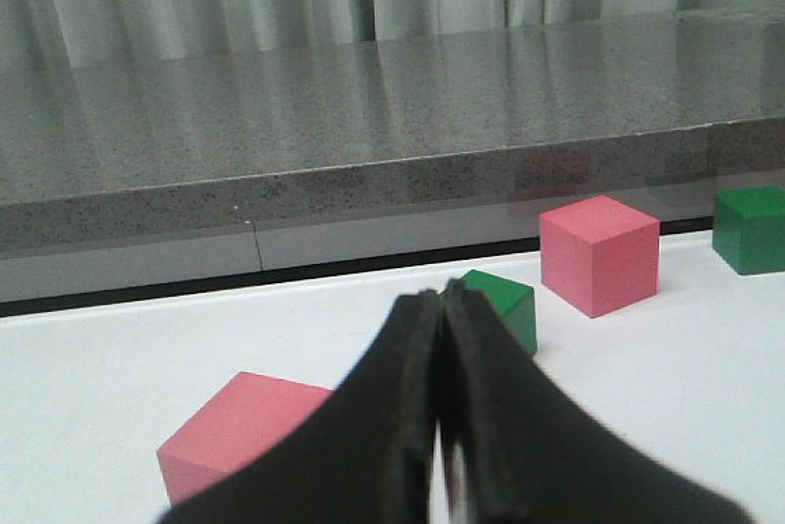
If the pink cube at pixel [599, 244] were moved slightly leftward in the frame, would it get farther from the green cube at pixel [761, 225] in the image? yes
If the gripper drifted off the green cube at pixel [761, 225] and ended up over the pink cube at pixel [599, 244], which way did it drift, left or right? left
